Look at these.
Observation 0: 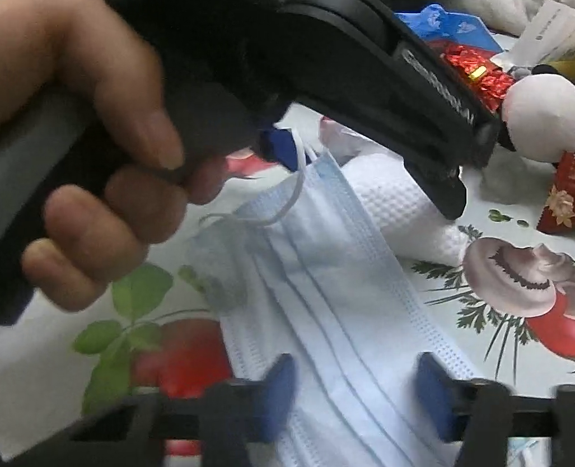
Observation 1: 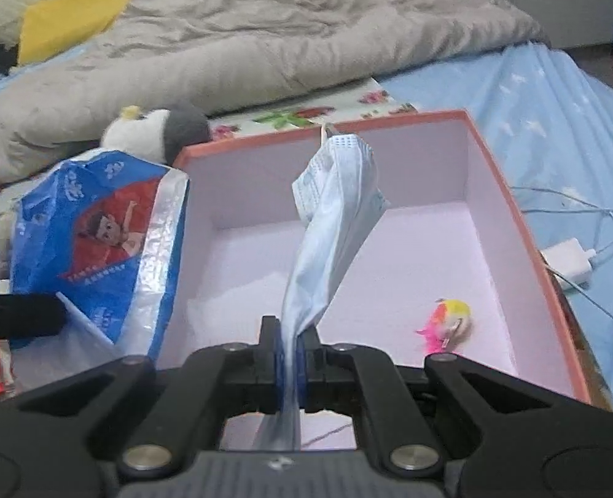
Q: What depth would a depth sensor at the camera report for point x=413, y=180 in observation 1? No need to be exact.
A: 49cm
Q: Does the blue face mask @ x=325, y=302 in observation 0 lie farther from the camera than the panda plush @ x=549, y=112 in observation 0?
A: No
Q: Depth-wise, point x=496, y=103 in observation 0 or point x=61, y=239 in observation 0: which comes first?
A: Point x=61, y=239 in observation 0
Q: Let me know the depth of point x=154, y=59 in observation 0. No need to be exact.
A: 10cm
